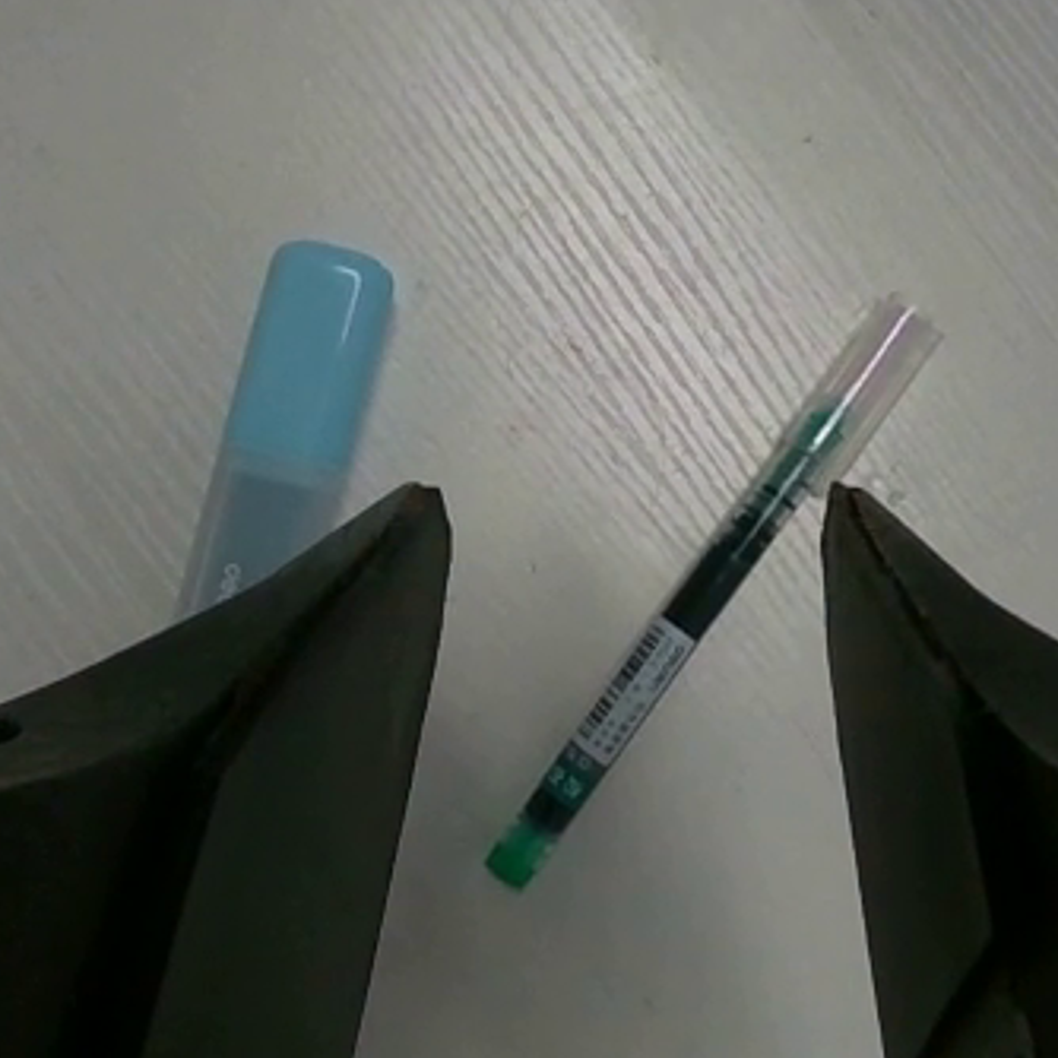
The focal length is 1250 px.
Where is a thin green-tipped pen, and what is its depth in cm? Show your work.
Location: (717, 584)
Edges: (500, 881), (914, 312)
Size in the image = √((914 - 500)² + (881 - 312)²) = 704 px
Physical size ≈ 14.2 cm
Distance from the camera = focal length · physical size / size in the image = 1250 · 14.2 / 704 = 25.2 cm
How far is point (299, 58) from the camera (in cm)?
25.6
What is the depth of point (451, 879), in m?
0.242
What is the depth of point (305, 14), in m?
0.257
